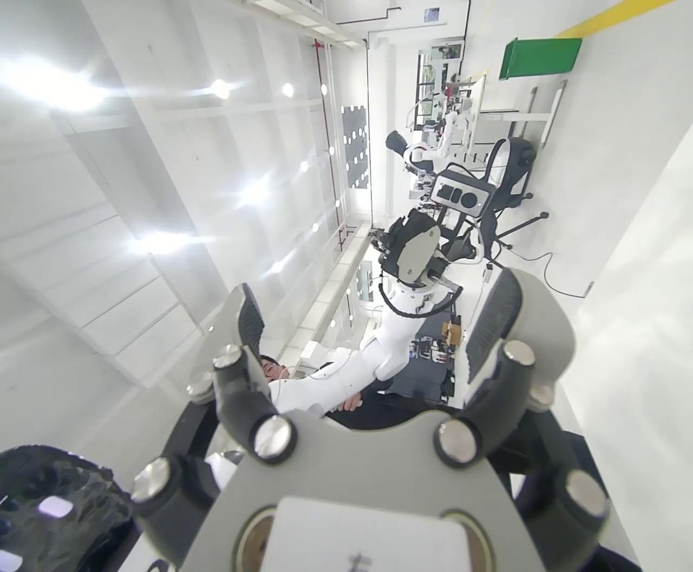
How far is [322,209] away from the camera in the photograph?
584.6 cm

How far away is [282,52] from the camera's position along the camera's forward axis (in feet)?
13.860

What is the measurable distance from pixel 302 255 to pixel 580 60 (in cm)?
492.3

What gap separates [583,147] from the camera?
5.280 ft

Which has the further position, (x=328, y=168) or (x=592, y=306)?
(x=328, y=168)

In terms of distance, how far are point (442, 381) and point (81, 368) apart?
5.609 m

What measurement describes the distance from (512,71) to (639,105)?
103.3 cm

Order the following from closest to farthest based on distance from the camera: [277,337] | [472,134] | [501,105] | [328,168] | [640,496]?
[640,496], [472,134], [501,105], [277,337], [328,168]

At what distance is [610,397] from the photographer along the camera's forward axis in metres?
0.342

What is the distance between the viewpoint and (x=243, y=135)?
3911 mm

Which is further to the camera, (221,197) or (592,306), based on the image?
(221,197)

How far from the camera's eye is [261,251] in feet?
14.855

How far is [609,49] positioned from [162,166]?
4.431 metres

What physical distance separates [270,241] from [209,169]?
1526 millimetres

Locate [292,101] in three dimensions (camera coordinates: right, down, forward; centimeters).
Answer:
(-142.6, -316.7, 458.9)

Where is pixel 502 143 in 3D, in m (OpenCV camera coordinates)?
(1.389, -1.272, 2.472)

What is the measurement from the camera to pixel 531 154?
7.492ft

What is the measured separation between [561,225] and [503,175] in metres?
0.846

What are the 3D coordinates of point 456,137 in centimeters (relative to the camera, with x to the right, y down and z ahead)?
(104.0, -151.2, 280.0)

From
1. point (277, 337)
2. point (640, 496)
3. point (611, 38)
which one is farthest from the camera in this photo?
point (277, 337)

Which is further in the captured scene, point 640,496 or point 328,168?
point 328,168

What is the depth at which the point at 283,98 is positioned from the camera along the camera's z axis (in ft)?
14.528

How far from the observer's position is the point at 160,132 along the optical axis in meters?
3.041
